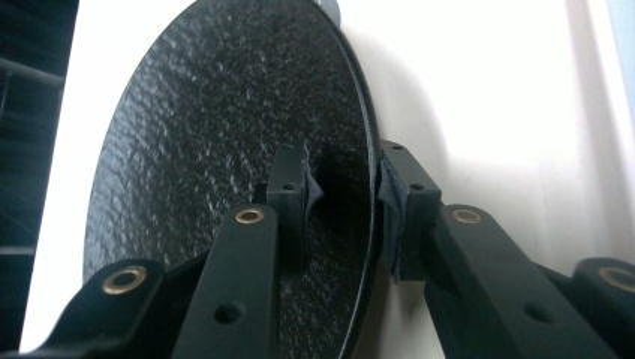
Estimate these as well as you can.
Can you tell how far the spot at pixel (143, 139) is from the camera in centimetres?
18.9 cm.

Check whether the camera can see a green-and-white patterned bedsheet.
No.

Check whether the distance from the camera to the spot at pixel (526, 53) exceeds 4 cm.
Yes.

